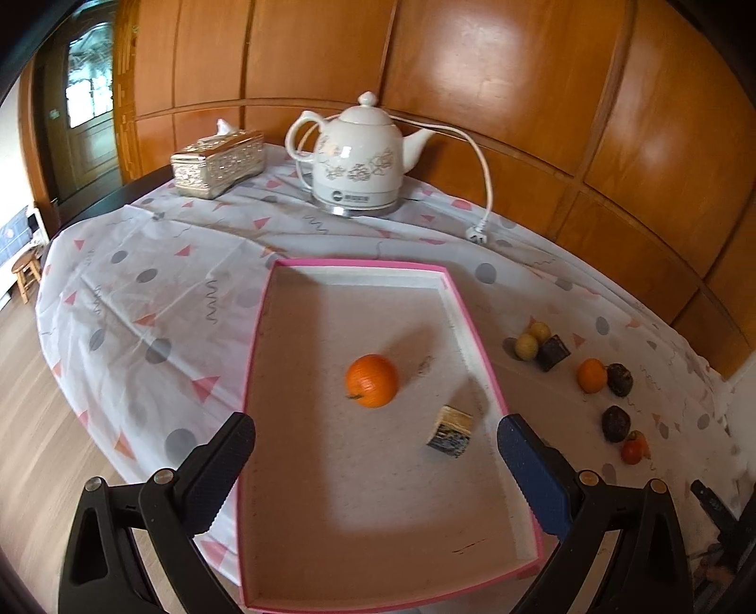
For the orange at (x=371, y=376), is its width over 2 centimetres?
Yes
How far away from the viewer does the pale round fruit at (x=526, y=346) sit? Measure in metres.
0.271 metres
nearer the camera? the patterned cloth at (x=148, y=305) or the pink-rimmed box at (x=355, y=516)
The pink-rimmed box
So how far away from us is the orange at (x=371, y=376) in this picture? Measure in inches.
7.8 inches
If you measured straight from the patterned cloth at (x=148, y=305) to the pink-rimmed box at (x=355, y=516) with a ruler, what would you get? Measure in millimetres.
296 millimetres
